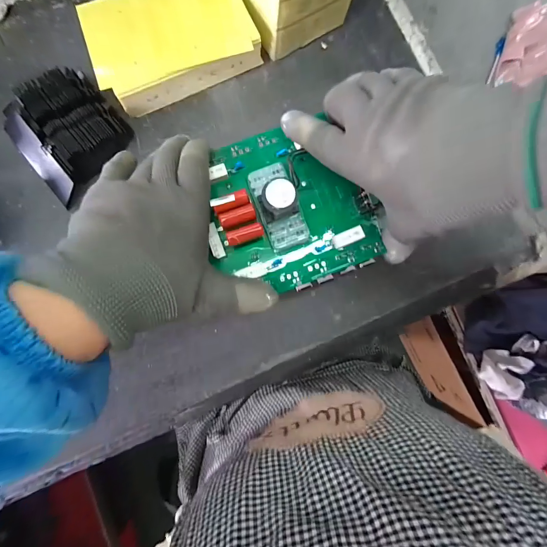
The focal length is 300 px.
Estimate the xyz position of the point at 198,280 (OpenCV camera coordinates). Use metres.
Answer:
(-0.049, 0.004, 0.195)

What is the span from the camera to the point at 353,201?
0.24 m

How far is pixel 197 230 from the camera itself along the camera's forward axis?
7.69 inches

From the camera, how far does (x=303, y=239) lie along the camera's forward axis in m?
0.23

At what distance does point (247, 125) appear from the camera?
0.35m

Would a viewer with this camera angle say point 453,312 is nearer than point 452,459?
No

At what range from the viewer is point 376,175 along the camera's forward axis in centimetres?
18.2

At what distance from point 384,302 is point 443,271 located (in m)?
0.07

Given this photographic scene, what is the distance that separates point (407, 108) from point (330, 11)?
0.26 m

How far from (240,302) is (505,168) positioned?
0.16 metres

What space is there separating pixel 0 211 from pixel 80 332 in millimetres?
277

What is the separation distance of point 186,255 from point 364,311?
0.22 metres

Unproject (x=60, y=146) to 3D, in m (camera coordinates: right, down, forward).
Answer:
(-0.220, -0.132, 0.300)

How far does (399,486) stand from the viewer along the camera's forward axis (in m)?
0.18

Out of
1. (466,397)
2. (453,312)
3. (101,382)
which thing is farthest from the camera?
(466,397)

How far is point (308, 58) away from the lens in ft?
1.17

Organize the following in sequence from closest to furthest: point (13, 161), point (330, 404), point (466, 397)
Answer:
1. point (330, 404)
2. point (13, 161)
3. point (466, 397)

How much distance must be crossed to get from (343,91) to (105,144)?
245 mm

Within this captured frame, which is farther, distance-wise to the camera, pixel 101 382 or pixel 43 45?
pixel 43 45

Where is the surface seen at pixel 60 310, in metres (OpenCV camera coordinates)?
(-0.105, 0.018, 0.148)

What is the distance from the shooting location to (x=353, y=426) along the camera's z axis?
24.2 cm

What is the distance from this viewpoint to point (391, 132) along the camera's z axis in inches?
6.79

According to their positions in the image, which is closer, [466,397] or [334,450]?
[334,450]
